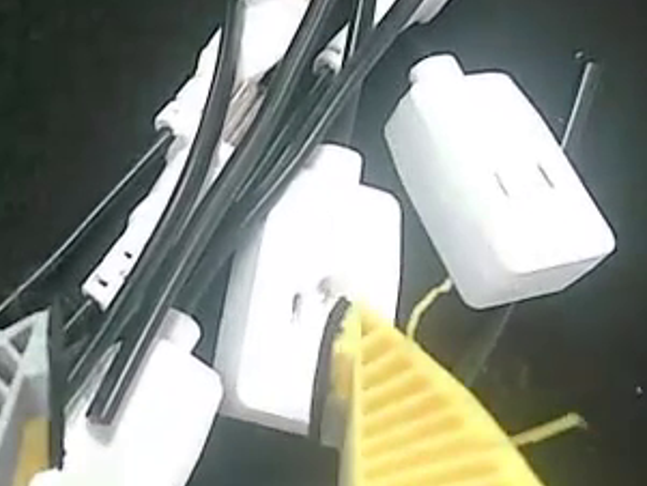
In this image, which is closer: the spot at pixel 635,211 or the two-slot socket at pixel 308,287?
the two-slot socket at pixel 308,287
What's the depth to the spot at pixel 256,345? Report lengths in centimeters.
Around 17.9 centimeters.
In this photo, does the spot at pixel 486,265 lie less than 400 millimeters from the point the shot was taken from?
Yes
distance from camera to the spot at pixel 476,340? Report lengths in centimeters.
Looks like 22.4 centimeters.
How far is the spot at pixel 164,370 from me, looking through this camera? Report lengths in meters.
About 0.169 meters from the camera.
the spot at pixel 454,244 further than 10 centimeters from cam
Yes
